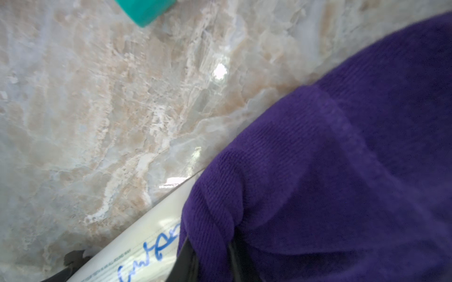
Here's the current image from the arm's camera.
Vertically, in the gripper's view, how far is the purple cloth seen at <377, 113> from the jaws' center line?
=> Up 6.6 centimetres.
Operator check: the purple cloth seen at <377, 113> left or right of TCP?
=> Right.
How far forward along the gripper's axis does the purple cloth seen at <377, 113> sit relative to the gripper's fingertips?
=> 1.0 centimetres.
